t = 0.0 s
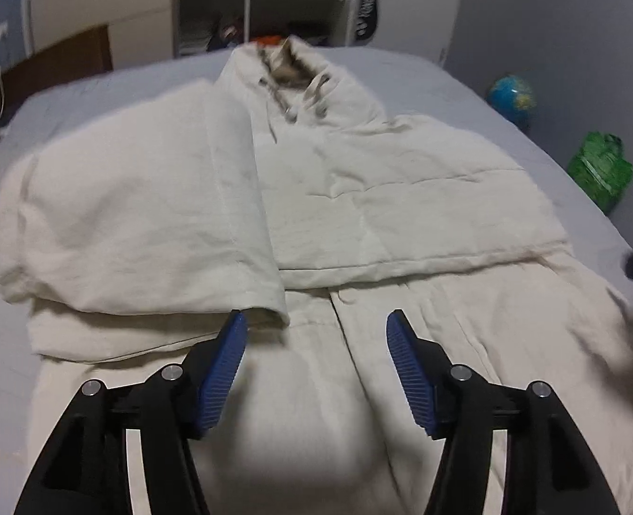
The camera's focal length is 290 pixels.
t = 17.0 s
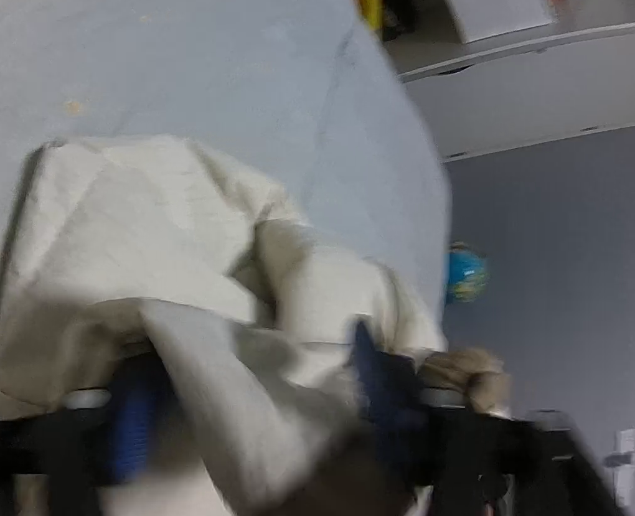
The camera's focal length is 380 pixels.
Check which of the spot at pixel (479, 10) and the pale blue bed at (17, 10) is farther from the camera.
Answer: the spot at pixel (479, 10)
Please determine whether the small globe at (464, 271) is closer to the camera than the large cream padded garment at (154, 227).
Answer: no
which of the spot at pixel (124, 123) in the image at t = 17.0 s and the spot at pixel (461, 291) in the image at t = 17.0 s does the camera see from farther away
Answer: the spot at pixel (461, 291) in the image at t = 17.0 s
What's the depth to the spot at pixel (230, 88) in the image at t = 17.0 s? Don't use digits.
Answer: thirty-four centimetres
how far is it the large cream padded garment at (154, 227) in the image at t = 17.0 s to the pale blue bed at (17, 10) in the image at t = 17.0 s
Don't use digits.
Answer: eighteen centimetres
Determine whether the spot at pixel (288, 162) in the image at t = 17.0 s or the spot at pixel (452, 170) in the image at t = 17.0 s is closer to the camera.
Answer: the spot at pixel (288, 162) in the image at t = 17.0 s
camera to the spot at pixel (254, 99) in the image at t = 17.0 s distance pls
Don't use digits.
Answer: thirty-seven centimetres
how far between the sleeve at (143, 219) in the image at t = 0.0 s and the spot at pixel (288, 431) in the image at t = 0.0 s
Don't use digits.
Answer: thirteen centimetres
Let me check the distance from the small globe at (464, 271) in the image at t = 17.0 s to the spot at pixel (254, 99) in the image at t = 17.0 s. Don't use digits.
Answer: one hundred forty-nine centimetres
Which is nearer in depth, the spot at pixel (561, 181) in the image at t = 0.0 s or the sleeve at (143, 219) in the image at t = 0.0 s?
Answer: the sleeve at (143, 219) in the image at t = 0.0 s
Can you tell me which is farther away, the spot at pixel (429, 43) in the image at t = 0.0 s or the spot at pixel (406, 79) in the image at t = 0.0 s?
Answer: the spot at pixel (429, 43) in the image at t = 0.0 s
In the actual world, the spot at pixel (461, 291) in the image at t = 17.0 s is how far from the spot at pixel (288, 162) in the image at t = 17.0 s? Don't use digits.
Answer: one hundred forty-seven centimetres
